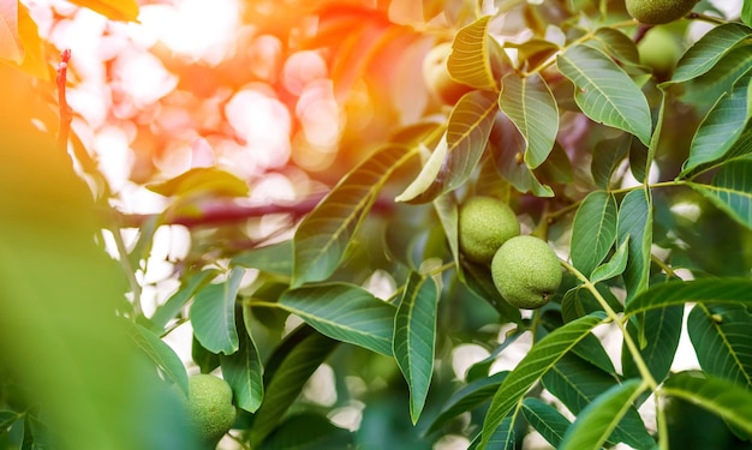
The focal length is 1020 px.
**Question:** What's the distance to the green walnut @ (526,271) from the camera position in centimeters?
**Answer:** 63.1 centimeters

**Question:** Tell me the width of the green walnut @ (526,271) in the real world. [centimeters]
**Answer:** 4.3 centimeters

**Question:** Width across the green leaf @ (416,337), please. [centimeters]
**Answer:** 2.6 centimeters

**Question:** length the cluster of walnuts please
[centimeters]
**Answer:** 8.2 centimeters

